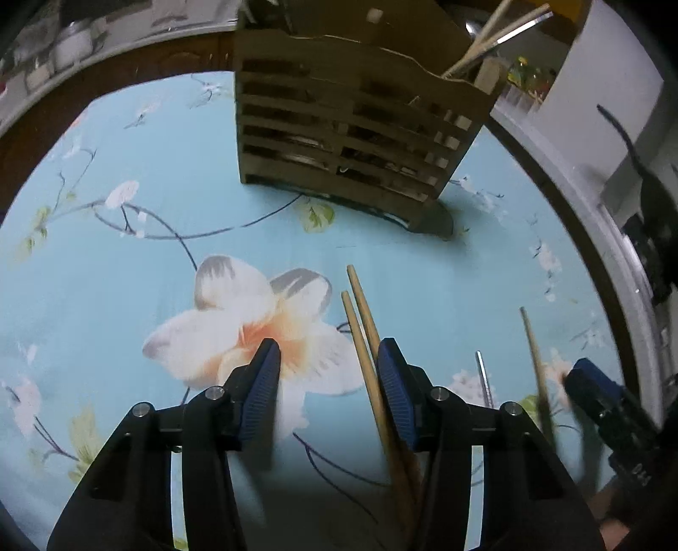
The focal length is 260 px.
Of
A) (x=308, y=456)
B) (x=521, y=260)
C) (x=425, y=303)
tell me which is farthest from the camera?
(x=521, y=260)

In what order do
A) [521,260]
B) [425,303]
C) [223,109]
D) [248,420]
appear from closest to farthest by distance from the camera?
[248,420]
[425,303]
[521,260]
[223,109]

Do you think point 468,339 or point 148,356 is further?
point 468,339

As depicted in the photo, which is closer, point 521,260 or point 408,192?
point 408,192

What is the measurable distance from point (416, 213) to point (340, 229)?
5.8 cm

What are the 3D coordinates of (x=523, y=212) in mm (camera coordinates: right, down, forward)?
(250, -83, 254)

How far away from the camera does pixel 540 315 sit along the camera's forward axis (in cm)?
17.3

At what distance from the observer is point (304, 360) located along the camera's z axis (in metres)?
0.13

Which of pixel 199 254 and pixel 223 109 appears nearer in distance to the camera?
pixel 199 254

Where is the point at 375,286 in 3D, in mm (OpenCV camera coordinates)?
(30, 5, 156)

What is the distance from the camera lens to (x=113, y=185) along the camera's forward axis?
0.523ft

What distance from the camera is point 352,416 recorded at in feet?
0.38

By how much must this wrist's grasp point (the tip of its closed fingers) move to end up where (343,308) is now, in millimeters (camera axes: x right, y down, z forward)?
(9, -18, 14)

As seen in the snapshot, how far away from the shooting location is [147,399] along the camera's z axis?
97 mm

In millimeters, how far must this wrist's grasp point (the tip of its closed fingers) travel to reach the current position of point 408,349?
47

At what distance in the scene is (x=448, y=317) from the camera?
0.15 m

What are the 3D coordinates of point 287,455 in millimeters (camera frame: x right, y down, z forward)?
(-18, 82, 100)

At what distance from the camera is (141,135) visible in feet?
0.66

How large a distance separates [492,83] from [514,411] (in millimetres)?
151

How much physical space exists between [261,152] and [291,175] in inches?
1.05

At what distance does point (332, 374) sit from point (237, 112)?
6.47 inches

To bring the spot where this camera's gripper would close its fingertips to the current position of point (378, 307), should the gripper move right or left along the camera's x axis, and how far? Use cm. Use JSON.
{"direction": "right", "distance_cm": 3.0}

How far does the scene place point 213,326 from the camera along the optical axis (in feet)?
0.41

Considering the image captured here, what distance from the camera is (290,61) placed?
0.338 feet

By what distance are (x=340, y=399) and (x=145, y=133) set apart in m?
0.31

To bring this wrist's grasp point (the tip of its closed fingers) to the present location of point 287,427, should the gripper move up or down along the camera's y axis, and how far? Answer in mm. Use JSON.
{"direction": "down", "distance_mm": 35}
